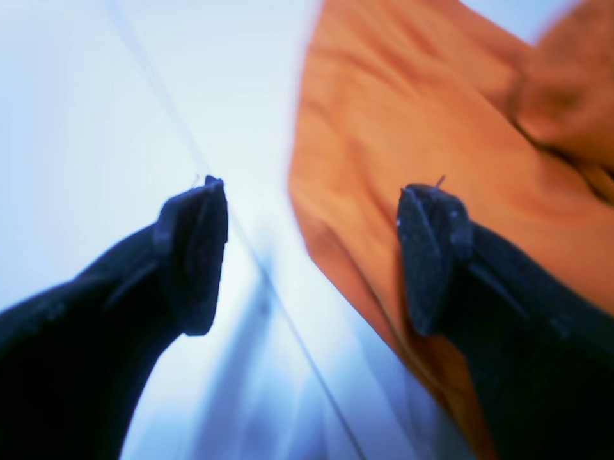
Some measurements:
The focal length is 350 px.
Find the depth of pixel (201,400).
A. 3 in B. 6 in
B
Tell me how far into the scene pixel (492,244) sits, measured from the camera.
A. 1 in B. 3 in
B
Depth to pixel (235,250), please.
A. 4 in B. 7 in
B
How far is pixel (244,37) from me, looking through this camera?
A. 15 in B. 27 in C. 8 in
C
